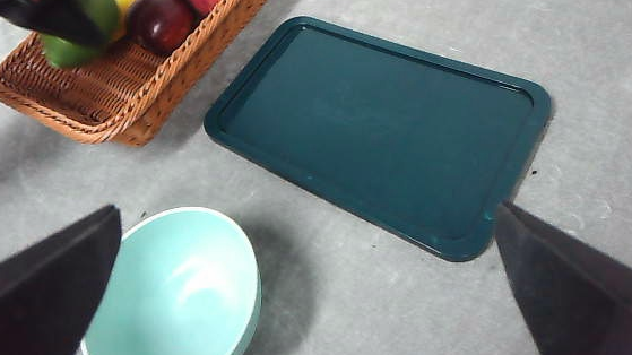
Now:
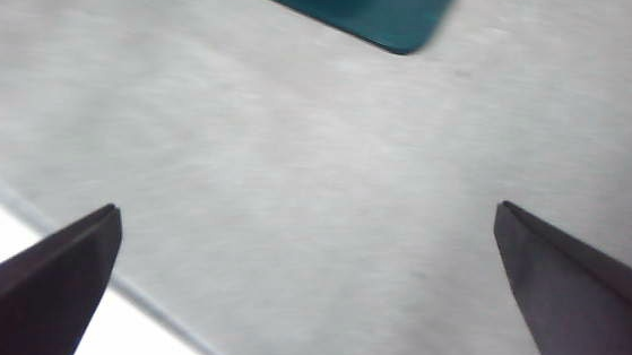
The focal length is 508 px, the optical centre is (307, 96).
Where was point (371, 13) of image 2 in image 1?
[421, 210]
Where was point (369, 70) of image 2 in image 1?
[421, 283]
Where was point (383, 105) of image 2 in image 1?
[440, 331]
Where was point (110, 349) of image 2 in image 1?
out of view
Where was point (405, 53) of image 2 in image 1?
[461, 261]
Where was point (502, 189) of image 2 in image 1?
out of view
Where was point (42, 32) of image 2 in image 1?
hidden
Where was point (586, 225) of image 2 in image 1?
out of view
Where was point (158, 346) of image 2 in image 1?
out of view
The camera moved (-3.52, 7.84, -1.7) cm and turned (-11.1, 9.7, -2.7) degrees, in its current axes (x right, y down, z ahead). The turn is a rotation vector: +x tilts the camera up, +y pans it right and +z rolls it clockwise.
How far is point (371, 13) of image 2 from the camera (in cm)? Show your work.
In image 1: (421, 210)
Lens distortion: small
With the camera's turn undone = (421, 210) rotated by (11.1, -9.7, 2.7) degrees = (328, 111)
Shift in y = 111 − 13 = 98 px
Pixels from centre = 111 − 96 = 15 px
Depth = (focal length × move down − pixels from centre × move ahead) ÷ shift = (508 × 7.84 − 15 × (-1.7)) ÷ 98 = (3982.72 − (-25.5)) ÷ 98 = 4008.22 ÷ 98 = 40.9 cm
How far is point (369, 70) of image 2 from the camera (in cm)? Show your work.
In image 1: (421, 283)
Lens distortion: small
With the camera's turn undone = (421, 283) rotated by (11.1, -9.7, 2.7) degrees = (324, 177)
Shift in y = 177 − 70 = 107 px
Pixels from centre = 177 − 96 = 81 px
Depth = (focal length × move down − pixels from centre × move ahead) ÷ shift = (508 × 7.84 − 81 × (-1.7)) ÷ 107 = (3982.72 − (-137.7)) ÷ 107 = 4120.42 ÷ 107 = 38.5 cm
